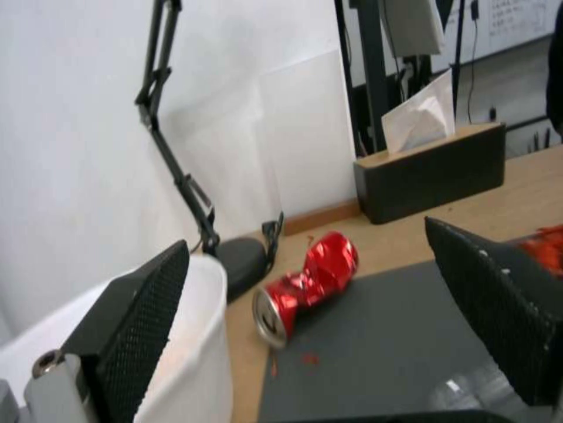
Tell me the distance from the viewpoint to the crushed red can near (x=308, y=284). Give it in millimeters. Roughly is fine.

318 mm

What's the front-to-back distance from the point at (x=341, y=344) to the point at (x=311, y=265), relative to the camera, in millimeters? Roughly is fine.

57 mm

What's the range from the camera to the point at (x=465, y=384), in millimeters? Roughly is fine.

214 mm

